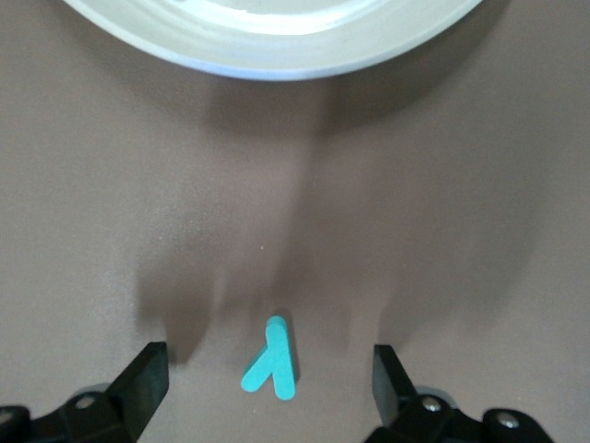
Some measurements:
fingers to the plate at (242, 39) how far
(in centimetres) Roughly is fine. -> ~13 cm
